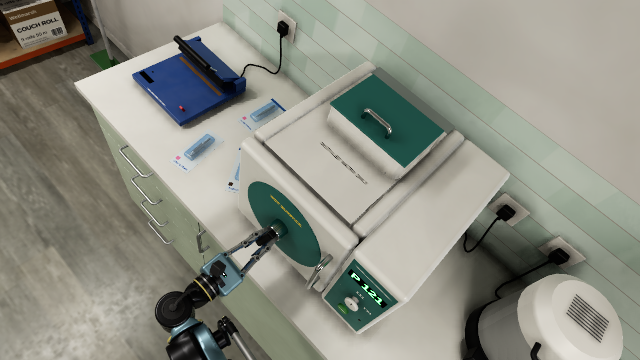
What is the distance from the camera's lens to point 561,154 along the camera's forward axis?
892mm

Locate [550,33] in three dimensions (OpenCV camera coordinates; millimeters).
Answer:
(460, -292, 772)

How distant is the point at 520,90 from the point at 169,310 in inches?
35.52

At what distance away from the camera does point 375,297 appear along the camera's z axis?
2.601ft

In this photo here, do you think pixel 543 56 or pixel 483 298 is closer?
pixel 543 56

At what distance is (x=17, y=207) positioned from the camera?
6.211 feet

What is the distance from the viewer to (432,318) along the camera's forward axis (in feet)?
3.538

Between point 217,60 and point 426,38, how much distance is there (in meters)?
0.720

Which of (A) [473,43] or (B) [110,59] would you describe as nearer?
(A) [473,43]

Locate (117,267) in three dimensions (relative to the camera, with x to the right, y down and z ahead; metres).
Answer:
(-0.962, 0.416, 1.840)

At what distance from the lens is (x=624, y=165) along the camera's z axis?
2.664 ft

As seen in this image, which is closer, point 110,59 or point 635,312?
point 635,312

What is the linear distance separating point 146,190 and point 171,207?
0.742 ft

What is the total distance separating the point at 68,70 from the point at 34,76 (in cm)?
18.1

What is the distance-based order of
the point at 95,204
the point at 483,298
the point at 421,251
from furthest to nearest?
the point at 95,204, the point at 483,298, the point at 421,251

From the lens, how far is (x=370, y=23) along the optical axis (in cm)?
106.1

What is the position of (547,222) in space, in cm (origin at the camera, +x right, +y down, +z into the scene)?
(59.9, 11.2, 101.9)

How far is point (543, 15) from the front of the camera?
763 millimetres

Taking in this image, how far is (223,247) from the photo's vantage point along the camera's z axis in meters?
1.080

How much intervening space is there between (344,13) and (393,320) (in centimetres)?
86.8

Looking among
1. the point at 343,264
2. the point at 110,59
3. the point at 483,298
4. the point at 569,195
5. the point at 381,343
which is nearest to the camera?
the point at 343,264

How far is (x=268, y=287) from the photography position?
1.033 m

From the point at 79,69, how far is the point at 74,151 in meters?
0.627
